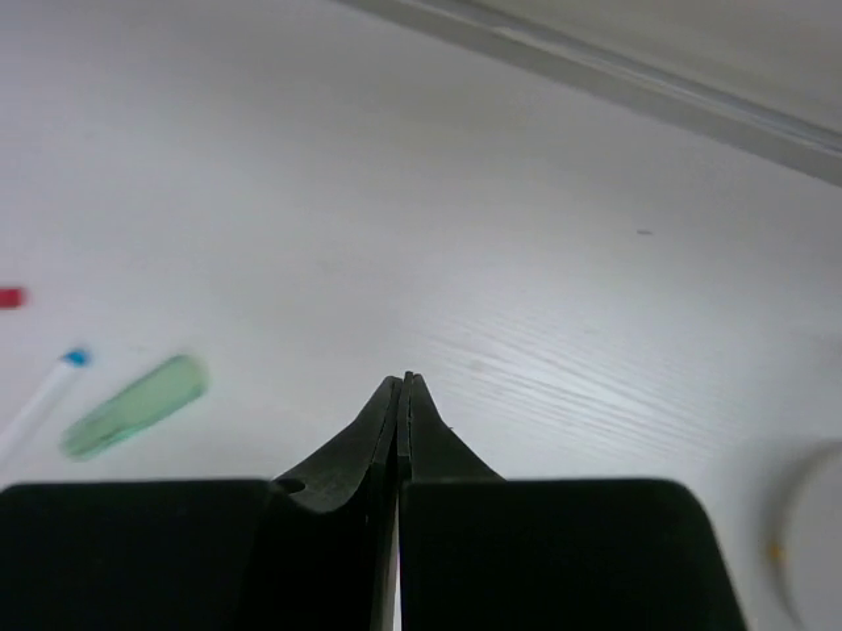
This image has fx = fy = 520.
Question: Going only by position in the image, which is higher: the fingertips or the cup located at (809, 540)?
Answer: The fingertips

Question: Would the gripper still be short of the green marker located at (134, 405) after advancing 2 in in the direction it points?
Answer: Yes

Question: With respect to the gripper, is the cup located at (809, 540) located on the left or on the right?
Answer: Right

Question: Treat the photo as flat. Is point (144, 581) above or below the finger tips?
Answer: Below

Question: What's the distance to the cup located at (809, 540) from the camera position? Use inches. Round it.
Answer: About 12 in

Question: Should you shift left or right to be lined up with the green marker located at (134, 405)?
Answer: Left

